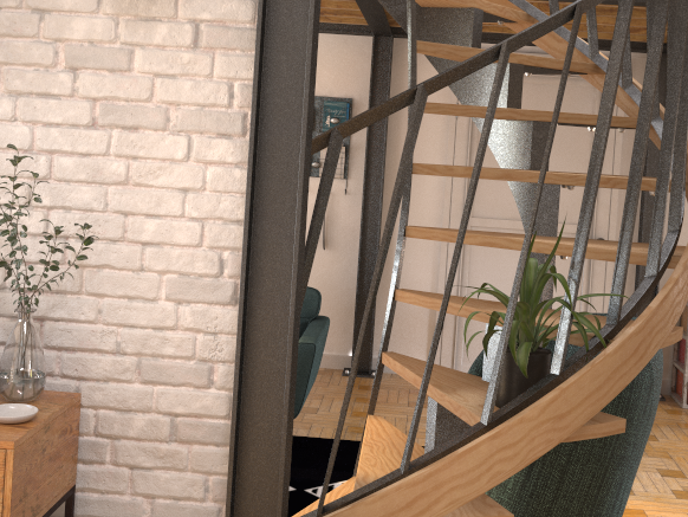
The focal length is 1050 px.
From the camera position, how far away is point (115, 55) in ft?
8.63

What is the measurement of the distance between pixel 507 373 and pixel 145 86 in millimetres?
1324

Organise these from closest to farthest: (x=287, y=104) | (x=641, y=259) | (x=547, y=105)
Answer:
(x=287, y=104) < (x=641, y=259) < (x=547, y=105)

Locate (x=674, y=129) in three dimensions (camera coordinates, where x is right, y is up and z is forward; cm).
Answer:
(103, 40, 322)

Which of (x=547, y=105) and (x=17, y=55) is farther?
(x=547, y=105)

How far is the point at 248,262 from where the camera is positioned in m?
2.60

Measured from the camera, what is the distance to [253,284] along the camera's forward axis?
263 cm

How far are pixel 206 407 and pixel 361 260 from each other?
15.3 feet

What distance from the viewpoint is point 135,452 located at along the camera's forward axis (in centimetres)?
274

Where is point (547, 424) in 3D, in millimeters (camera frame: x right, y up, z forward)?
(555, -447, 2892)

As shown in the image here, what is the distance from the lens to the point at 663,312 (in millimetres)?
3129

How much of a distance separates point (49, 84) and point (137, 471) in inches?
39.7

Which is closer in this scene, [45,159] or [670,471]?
[45,159]

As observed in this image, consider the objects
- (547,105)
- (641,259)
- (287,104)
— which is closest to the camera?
(287,104)

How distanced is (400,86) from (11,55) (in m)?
4.81

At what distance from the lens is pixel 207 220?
2.66 meters

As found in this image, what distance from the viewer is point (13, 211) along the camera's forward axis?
2.70 m

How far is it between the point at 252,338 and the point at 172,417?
301mm

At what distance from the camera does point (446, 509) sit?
9.31 feet

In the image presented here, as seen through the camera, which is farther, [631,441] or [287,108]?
[631,441]

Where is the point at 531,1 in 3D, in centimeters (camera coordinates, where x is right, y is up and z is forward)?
(94, 128, 512)

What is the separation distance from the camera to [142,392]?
107 inches

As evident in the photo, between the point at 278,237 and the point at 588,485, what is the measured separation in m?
2.06
